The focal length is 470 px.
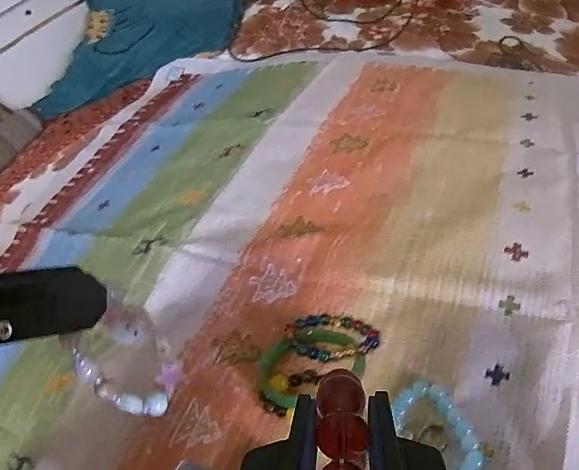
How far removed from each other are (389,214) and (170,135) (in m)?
0.361

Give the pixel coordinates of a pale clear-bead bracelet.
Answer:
[123,369]

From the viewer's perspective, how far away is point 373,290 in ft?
1.168

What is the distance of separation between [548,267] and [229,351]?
258mm

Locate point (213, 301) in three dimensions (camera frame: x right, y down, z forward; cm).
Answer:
(-6.5, 5.4, 38.7)

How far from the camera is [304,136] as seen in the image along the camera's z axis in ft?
1.764

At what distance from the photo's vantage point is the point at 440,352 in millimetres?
301

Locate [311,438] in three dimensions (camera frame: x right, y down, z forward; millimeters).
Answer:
(4, 47, 102)

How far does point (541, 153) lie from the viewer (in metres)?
0.434

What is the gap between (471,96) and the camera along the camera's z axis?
0.541 m

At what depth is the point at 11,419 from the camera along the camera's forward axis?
337mm

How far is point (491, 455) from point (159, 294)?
0.300 metres

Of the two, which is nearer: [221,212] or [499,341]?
[499,341]

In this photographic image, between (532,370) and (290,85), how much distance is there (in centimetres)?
51.2

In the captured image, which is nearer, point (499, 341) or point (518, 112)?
point (499, 341)

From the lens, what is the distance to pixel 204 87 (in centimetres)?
73.6

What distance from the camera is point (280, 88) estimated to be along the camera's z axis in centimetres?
65.2

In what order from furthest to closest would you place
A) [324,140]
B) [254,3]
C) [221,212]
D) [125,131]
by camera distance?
[254,3] > [125,131] > [324,140] > [221,212]
